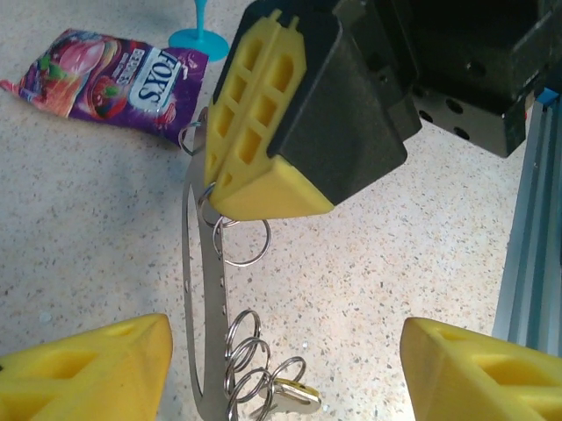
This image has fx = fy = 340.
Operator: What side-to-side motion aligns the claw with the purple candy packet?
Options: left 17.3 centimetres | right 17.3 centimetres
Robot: left 17.3 centimetres
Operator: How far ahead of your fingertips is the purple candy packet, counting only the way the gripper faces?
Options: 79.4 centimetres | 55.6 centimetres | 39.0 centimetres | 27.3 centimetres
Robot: 27.3 centimetres
